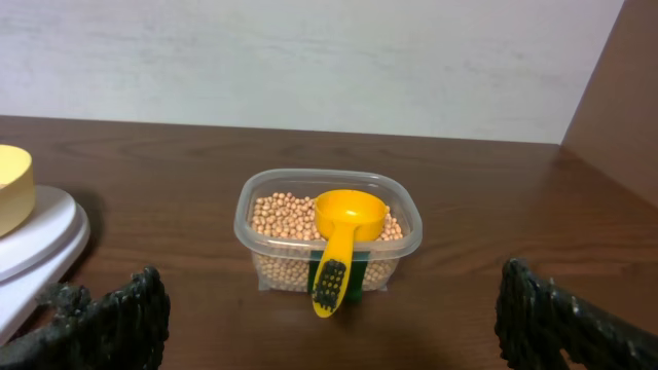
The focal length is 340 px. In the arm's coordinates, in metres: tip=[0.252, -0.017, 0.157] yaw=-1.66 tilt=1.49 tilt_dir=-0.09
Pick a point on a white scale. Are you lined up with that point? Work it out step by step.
White scale: at (42, 247)
Where the gripper would land if it went straight down: below the picture
Offset right in the picture ≈ -0.229 m
Offset up in the picture ≈ 0.147 m
Picture right, in the arm's axes = (cos(yaw), sin(yaw)) = (cos(-1.66), sin(-1.66)) = (-0.089, -0.996)
Picture up, in the arm's axes = (-sin(yaw), cos(yaw)) = (0.996, -0.089)
Move = offset right × picture right + offset up × picture up = -0.229 × (-0.089, -0.996) + 0.147 × (0.996, -0.089) = (0.167, 0.215) m
New position = tip + move = (0.252, -0.017) + (0.167, 0.215) = (0.419, 0.198) m
Distance to move = √(0.167² + 0.215²) = 0.272 m
Lined up (within 0.02 m)? 0.272 ≥ 0.02, so no
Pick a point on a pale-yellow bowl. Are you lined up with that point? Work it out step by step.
Pale-yellow bowl: at (16, 180)
Where the gripper would land if it went straight down: below the picture
Offset right in the picture ≈ -0.248 m
Offset up in the picture ≈ 0.168 m
Picture right, in the arm's axes = (cos(yaw), sin(yaw)) = (cos(-1.66), sin(-1.66)) = (-0.089, -0.996)
Picture up, in the arm's axes = (-sin(yaw), cos(yaw)) = (0.996, -0.089)
Move = offset right × picture right + offset up × picture up = -0.248 × (-0.089, -0.996) + 0.168 × (0.996, -0.089) = (0.189, 0.232) m
New position = tip + move = (0.252, -0.017) + (0.189, 0.232) = (0.441, 0.215) m
Distance to move = √(0.189² + 0.232²) = 0.299 m
Lined up (within 0.02 m)? 0.299 ≥ 0.02, so no
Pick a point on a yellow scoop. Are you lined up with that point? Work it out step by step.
Yellow scoop: at (351, 211)
Where the gripper would land if it went straight down: below the picture
Offset right in the picture ≈ 0.028 m
Offset up in the picture ≈ 0.192 m
Picture right, in the arm's axes = (cos(yaw), sin(yaw)) = (cos(-1.66), sin(-1.66)) = (-0.089, -0.996)
Picture up, in the arm's axes = (-sin(yaw), cos(yaw)) = (0.996, -0.089)
Move = offset right × picture right + offset up × picture up = 0.028 × (-0.089, -0.996) + 0.192 × (0.996, -0.089) = (0.189, -0.045) m
New position = tip + move = (0.252, -0.017) + (0.189, -0.045) = (0.441, -0.062) m
Distance to move = √(0.189² + (-0.045)²) = 0.194 m
Lined up (within 0.02 m)? 0.194 ≥ 0.02, so no
